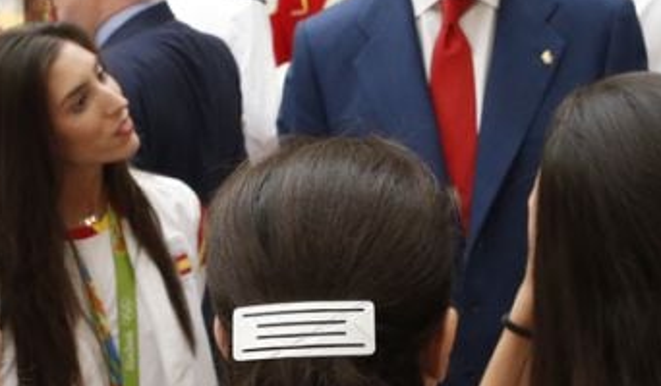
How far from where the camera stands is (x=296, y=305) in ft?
4.75

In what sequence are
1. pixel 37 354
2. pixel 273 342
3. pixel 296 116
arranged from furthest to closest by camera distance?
pixel 296 116, pixel 37 354, pixel 273 342

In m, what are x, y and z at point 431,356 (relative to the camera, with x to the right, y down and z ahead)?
(0.11, 0.18, 1.57)

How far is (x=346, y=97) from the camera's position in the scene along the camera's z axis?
9.11ft

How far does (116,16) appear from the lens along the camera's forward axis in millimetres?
3606

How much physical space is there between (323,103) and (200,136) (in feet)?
2.38

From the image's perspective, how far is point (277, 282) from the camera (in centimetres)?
148

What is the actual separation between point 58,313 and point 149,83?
3.45 ft

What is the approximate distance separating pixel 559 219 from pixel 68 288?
1.14 m

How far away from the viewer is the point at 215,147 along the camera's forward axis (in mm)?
3544

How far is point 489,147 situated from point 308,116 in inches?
16.1

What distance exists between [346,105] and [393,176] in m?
1.23

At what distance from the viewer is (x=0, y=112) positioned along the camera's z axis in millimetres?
2535

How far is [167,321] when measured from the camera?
2.57 meters

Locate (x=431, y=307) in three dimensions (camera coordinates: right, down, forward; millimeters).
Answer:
(108, 123, 1534)

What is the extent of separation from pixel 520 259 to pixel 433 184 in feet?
3.39

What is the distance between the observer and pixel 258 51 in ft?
16.5

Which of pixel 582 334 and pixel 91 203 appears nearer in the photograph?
pixel 582 334

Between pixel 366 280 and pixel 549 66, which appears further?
pixel 549 66

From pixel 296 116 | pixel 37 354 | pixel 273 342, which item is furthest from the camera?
pixel 296 116

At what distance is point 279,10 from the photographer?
784cm

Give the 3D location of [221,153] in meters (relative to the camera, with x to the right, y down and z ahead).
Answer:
(-0.27, -0.10, 3.57)

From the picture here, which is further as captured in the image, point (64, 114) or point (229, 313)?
point (64, 114)
